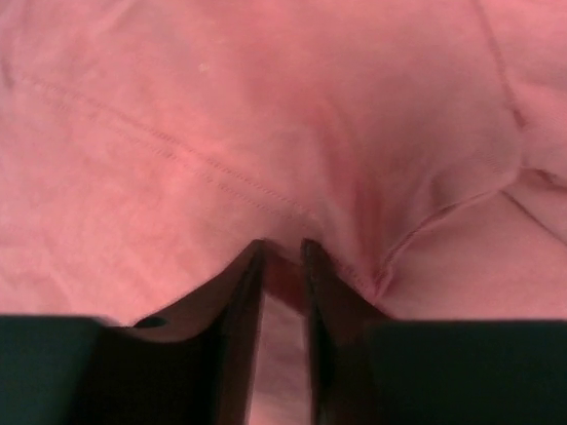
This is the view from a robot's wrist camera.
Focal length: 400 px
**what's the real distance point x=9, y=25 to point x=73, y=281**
4.8 in

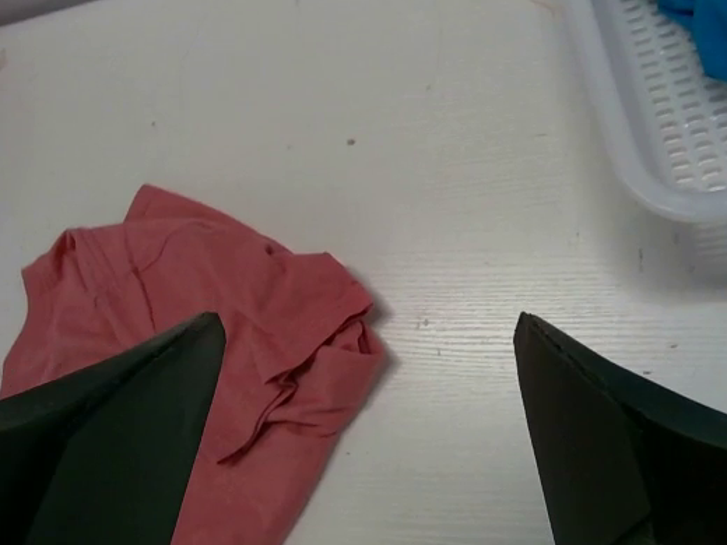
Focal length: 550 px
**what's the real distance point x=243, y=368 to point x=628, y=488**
13.3 in

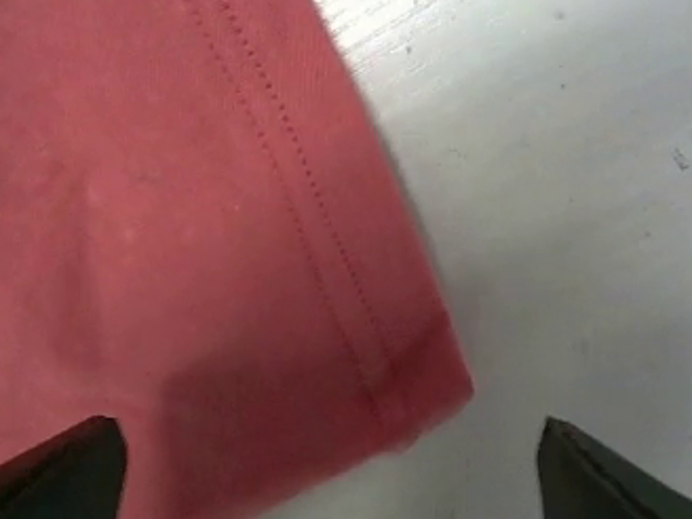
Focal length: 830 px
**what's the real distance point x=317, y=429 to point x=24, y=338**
2.5 in

